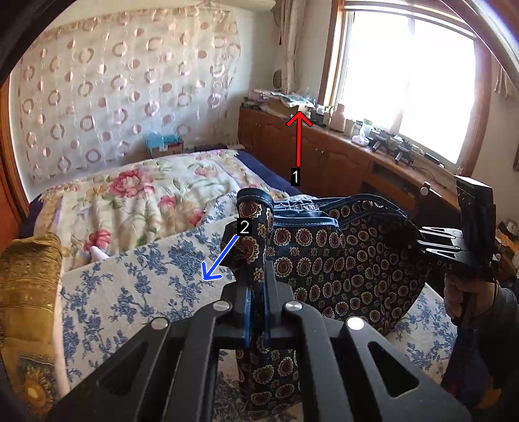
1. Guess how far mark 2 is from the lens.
10.1 in.
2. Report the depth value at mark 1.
60.2 in.
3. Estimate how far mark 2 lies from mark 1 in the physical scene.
65.1 in.
